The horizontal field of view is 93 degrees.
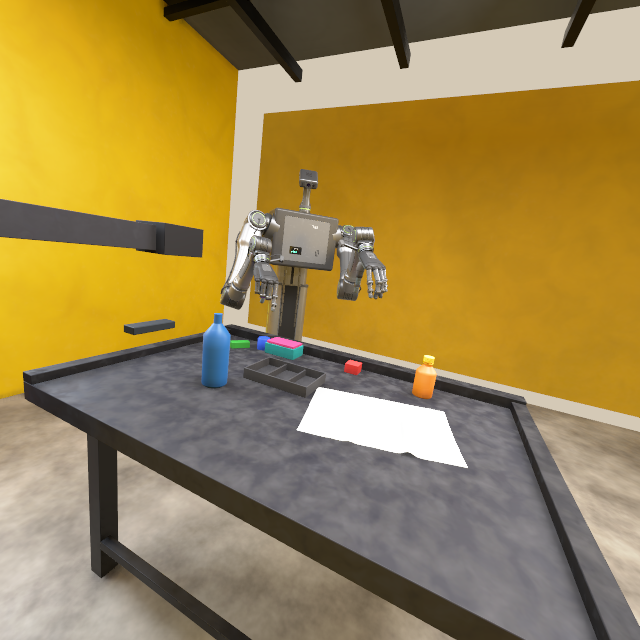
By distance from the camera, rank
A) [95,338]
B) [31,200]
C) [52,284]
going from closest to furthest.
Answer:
[31,200] < [52,284] < [95,338]

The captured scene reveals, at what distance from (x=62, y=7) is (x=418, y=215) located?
3.236 meters

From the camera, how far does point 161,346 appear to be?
3.494ft

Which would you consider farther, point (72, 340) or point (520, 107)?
point (520, 107)

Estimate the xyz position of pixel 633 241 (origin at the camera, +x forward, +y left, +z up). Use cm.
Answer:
(277.0, -286.5, 71.7)

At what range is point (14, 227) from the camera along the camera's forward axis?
2.197ft

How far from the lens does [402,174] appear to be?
351.1 cm

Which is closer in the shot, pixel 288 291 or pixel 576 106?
pixel 288 291

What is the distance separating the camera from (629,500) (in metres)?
1.704

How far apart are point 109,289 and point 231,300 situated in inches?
63.08

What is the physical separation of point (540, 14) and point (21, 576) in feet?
12.922

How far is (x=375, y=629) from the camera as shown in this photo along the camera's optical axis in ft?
3.116

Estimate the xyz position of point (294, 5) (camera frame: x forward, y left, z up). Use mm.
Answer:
(2230, 188, 2314)

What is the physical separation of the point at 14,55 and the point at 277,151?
9.227 feet

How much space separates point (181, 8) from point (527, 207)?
3.454 meters

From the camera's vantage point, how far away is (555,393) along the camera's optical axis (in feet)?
10.395

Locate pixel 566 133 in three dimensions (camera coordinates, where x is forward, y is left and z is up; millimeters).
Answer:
(2866, -2331, 1763)

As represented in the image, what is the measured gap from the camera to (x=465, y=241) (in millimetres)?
3332

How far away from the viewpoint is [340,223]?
3.893 meters

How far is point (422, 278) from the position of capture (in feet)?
11.702

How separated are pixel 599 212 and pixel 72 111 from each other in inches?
170.39

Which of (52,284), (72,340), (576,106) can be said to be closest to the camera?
(52,284)

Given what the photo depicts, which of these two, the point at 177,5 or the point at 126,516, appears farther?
the point at 177,5
